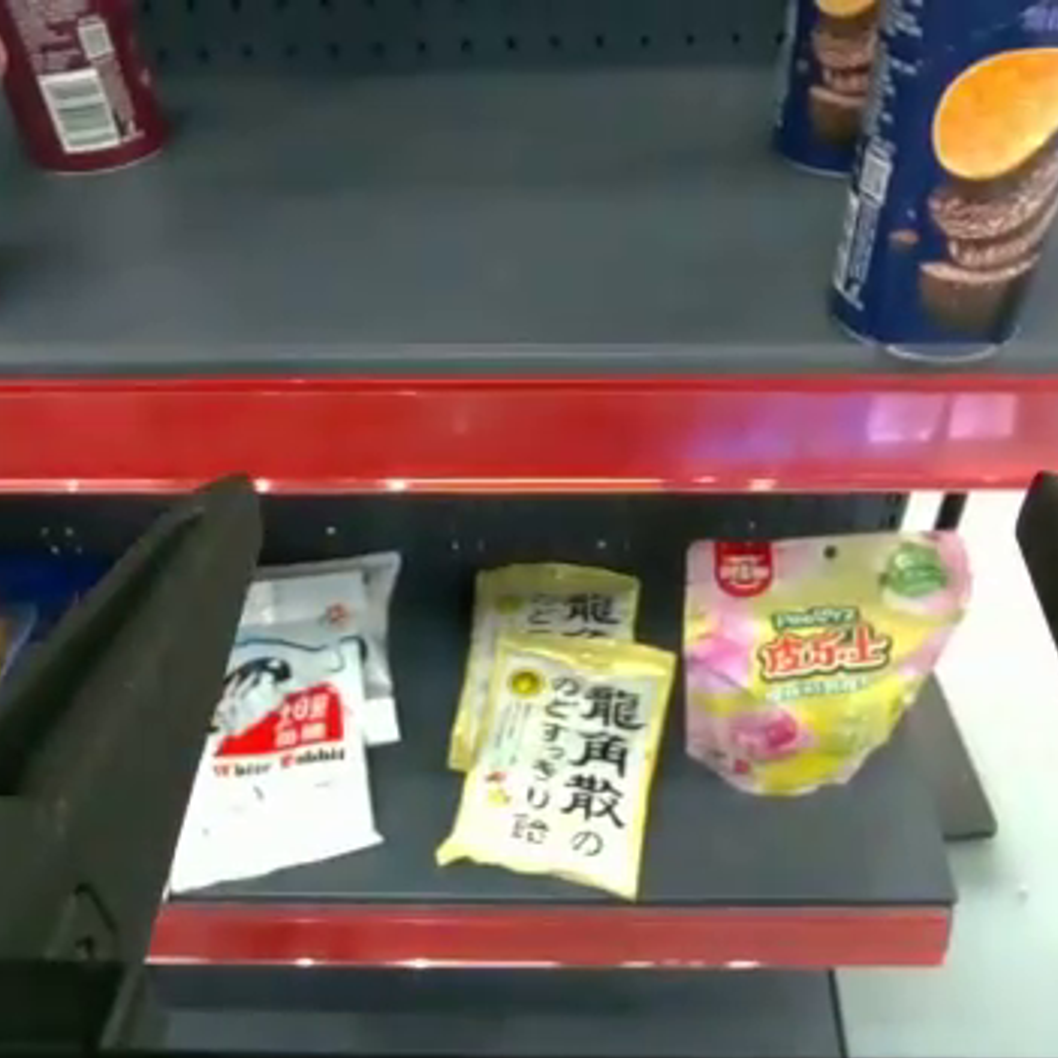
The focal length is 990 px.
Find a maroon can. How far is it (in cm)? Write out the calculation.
Pixel: (61, 46)
Edges: (6, 99), (140, 54)
Apparent span = sqrt((140 - 6)^2 + (99 - 54)^2) = 141 px
True span ≈ 6.3 cm
Distance = focal length * true span / apparent span = 990 * 6.3 / 141 = 44.2 cm
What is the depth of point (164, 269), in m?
0.390
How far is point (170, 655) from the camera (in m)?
0.098
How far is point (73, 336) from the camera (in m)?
0.354
